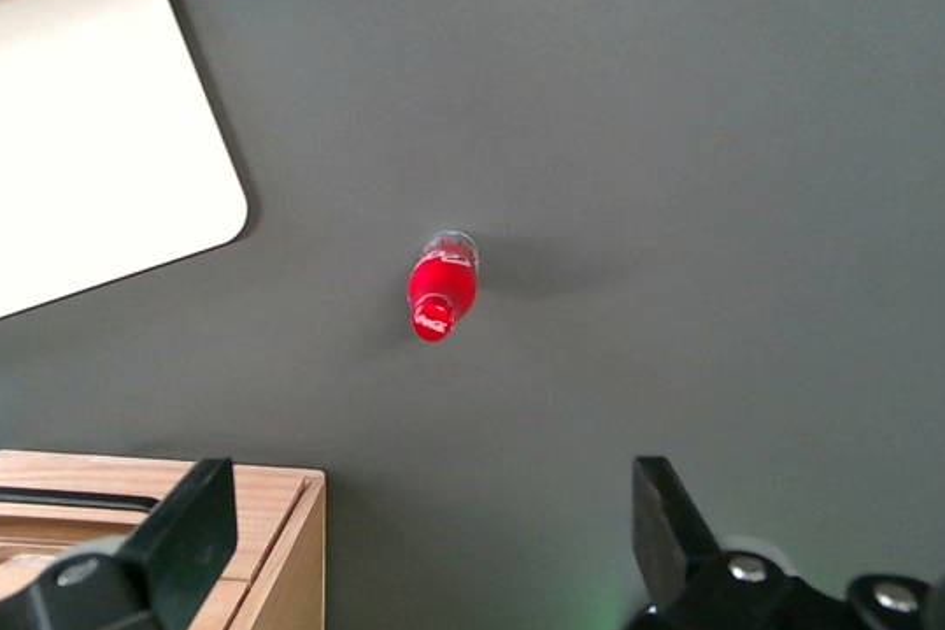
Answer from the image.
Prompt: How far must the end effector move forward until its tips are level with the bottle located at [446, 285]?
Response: Something like 13.1 in.

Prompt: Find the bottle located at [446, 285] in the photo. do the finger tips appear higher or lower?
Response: The finger tips are lower in the photo.

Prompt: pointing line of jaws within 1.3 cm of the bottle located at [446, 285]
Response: no

